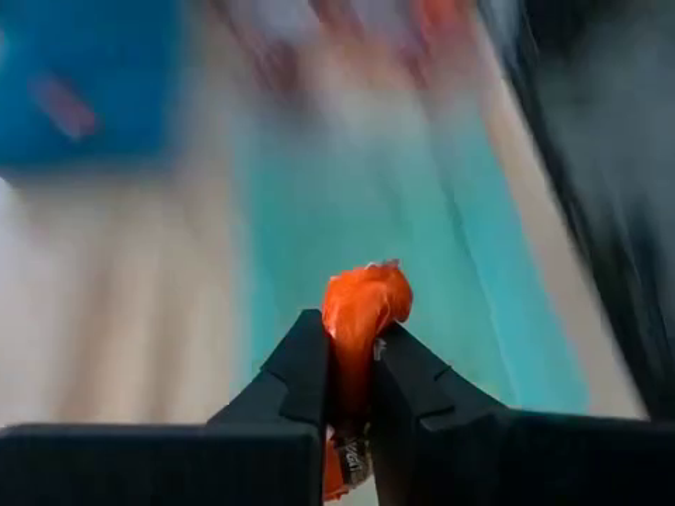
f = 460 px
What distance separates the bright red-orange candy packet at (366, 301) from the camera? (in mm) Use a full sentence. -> The distance between the camera and the bright red-orange candy packet at (366, 301) comes out to 96 mm.
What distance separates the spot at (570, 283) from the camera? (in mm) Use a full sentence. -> The distance between the camera and the spot at (570, 283) comes out to 386 mm.
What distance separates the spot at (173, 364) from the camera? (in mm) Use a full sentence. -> The distance between the camera and the spot at (173, 364) comes out to 330 mm.
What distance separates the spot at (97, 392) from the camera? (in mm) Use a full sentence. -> The distance between the camera and the spot at (97, 392) comes out to 315 mm.
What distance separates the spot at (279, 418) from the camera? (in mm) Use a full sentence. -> The distance between the camera and the spot at (279, 418) comes out to 60 mm.
